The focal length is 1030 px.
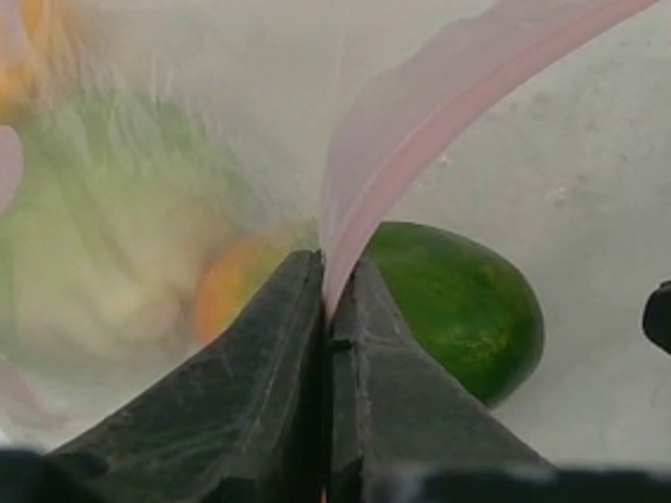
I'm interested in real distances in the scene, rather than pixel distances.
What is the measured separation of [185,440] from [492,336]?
17.3cm

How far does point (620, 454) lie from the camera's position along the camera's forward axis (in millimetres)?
355

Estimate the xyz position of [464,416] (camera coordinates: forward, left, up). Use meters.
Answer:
(0.089, -0.011, -0.014)

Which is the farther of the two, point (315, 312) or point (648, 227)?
point (648, 227)

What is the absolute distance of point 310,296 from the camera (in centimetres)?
12.6

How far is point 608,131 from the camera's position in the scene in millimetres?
366

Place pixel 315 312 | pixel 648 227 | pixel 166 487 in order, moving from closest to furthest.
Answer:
pixel 166 487
pixel 315 312
pixel 648 227

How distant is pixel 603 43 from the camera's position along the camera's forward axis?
37.0 cm

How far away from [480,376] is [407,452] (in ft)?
0.563

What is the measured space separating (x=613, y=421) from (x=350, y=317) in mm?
259

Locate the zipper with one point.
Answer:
[483,64]

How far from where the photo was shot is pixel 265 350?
0.347 ft

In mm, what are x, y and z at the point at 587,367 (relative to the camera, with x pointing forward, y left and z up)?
(359, -88, -40)

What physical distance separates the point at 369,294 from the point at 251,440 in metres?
0.047

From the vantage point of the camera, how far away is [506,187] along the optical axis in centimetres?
37.0

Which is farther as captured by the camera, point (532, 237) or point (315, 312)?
point (532, 237)

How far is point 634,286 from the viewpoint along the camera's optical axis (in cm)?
35.9

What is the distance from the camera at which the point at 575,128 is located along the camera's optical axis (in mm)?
368
